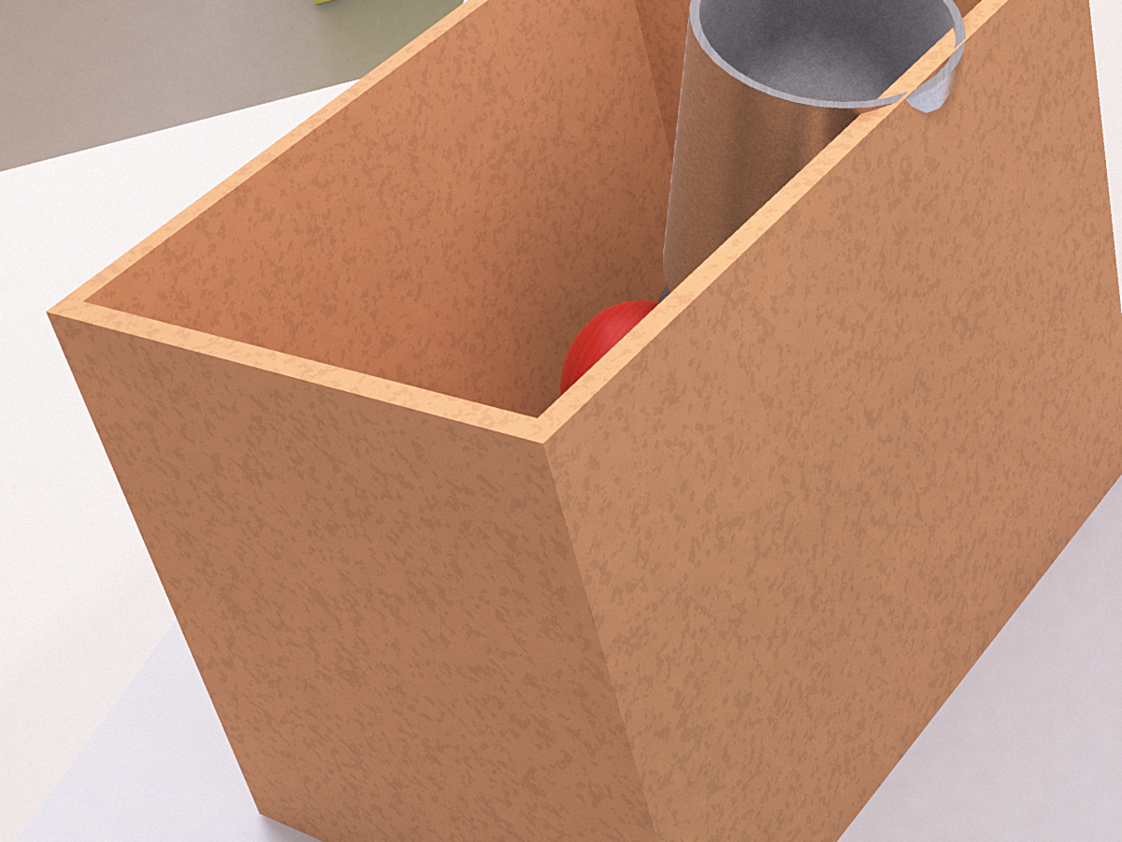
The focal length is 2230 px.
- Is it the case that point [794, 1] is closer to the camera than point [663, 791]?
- no
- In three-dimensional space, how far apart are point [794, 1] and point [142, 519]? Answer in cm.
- A string stretched from point [794, 1] to point [142, 519] would measure 27.6 cm.
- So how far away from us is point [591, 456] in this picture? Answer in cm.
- Measured from the camera, point [591, 456] is 58.6 cm away.
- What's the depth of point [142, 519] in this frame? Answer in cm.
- Point [142, 519] lies at roughly 73.1 cm from the camera.
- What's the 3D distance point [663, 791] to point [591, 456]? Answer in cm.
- Going straight from point [663, 791] to point [591, 456] covers 11.7 cm.
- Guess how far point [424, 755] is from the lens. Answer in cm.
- Looking through the camera, point [424, 755] is about 70.6 cm away.
